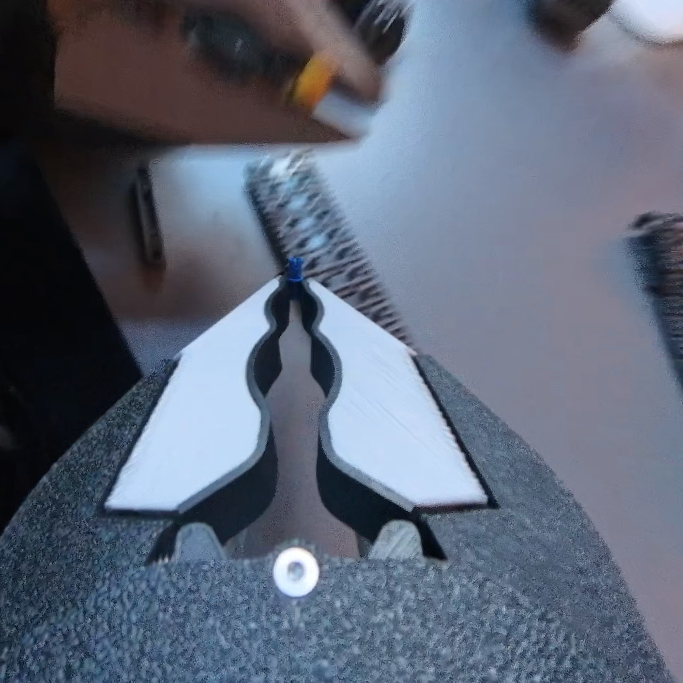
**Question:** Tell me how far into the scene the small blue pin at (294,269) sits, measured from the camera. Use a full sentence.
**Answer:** The camera is separated from the small blue pin at (294,269) by 141 mm.

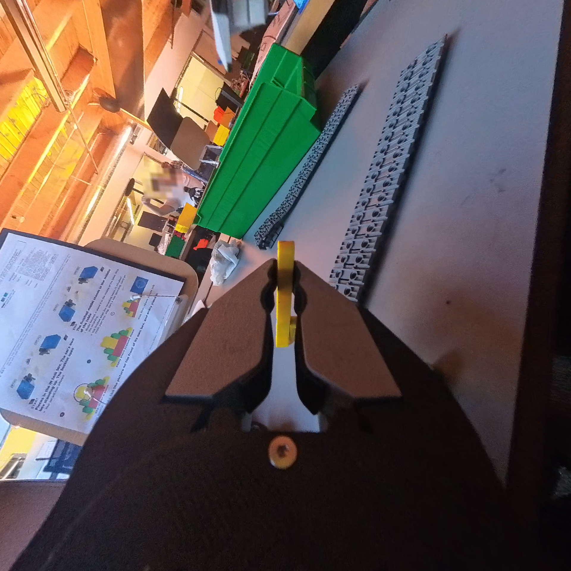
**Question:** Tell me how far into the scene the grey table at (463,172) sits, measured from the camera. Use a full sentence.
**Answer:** The camera is separated from the grey table at (463,172) by 136 mm.

